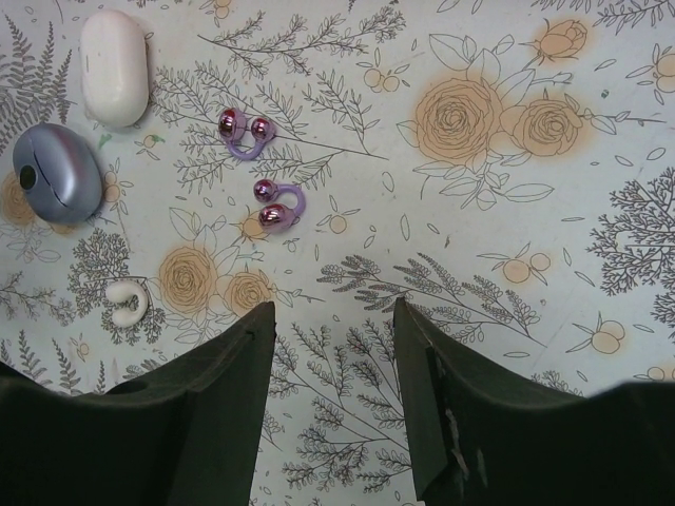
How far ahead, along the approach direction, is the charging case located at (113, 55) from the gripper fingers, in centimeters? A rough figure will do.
16 cm.

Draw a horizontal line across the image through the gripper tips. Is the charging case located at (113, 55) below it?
No.

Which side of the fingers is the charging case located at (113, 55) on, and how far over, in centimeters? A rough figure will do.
Left: 13 cm.

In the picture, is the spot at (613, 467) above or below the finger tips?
Below.

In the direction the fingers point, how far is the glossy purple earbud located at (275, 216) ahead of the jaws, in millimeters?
70 mm.

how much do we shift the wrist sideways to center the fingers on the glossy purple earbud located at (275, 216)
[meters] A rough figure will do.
Left: 0.03 m.

